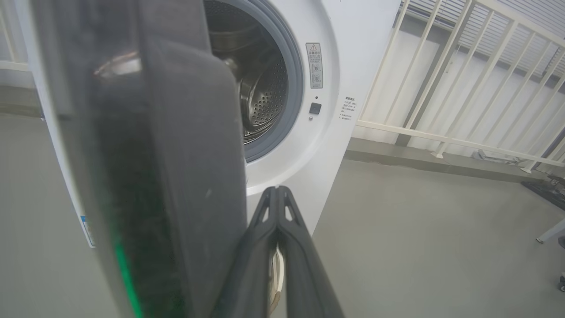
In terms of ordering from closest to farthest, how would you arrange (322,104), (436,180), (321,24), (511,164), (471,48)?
(321,24) → (322,104) → (471,48) → (436,180) → (511,164)

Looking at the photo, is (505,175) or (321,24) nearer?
(321,24)

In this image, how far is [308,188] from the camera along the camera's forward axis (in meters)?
0.519

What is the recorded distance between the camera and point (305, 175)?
498mm

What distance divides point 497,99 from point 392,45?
75.1cm

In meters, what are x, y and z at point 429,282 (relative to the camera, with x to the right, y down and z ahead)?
(0.455, 0.394, 0.653)

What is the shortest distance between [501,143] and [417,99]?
692mm

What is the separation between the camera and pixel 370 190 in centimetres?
104.1

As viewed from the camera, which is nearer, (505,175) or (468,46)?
(468,46)

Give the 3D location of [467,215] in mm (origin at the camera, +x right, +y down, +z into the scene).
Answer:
(883, 293, 1008)

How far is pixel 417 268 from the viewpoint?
2.265 feet

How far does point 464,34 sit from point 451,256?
41.56 inches

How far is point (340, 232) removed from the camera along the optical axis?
2.498 feet

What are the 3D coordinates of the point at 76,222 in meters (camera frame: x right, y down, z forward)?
(-0.579, 0.195, 0.596)

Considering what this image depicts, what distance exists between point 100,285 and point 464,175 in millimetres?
1855

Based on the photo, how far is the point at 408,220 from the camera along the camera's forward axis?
0.895m

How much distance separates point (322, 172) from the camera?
0.501m

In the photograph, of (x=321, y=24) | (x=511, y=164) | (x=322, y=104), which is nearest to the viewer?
(x=321, y=24)

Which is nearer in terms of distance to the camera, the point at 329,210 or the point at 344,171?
the point at 329,210

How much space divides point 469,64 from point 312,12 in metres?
1.299

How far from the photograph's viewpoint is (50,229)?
56.1 centimetres

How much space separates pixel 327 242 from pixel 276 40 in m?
0.618

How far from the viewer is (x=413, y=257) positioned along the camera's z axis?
2.379 ft
